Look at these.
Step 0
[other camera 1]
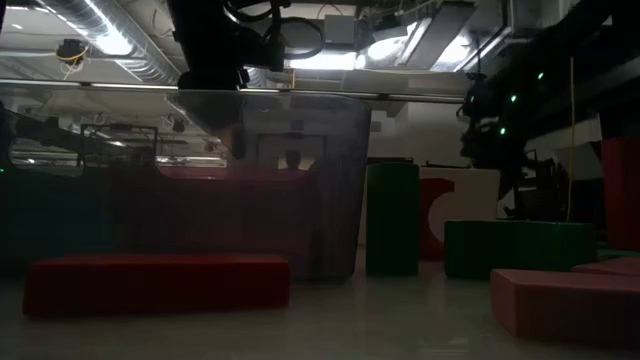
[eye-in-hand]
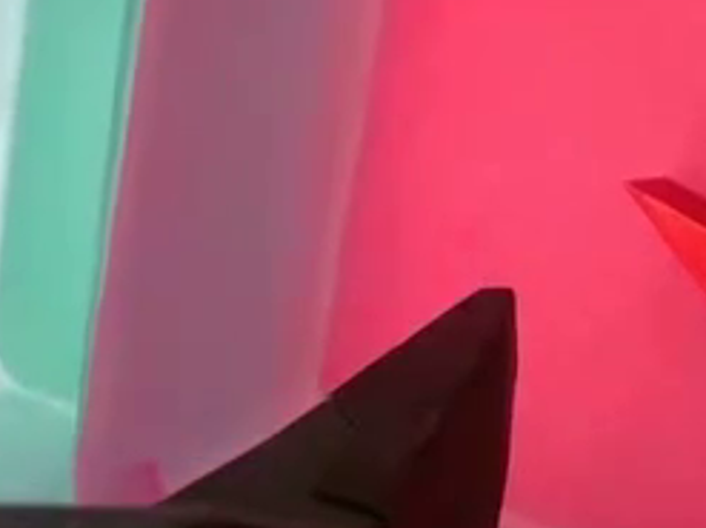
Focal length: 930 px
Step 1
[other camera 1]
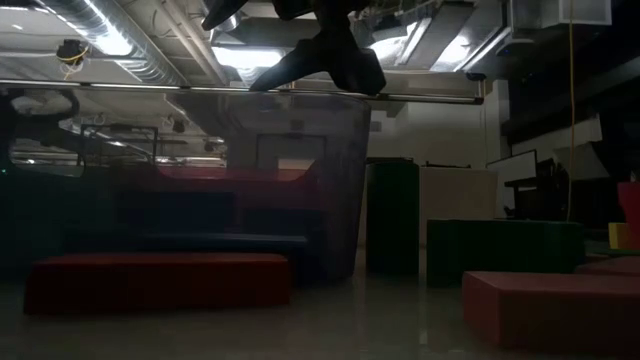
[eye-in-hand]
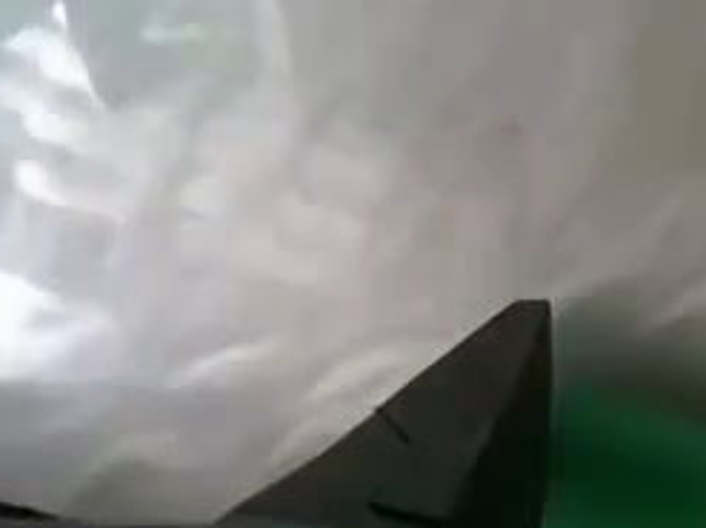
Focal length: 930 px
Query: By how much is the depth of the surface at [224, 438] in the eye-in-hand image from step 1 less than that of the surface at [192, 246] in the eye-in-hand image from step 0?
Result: 74 millimeters
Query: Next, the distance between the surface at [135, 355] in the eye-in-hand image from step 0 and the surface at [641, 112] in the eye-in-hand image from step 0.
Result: approx. 123 millimeters
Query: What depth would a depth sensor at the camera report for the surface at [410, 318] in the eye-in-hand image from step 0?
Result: approx. 244 millimeters
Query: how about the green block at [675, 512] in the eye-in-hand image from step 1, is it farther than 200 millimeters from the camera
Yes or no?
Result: no
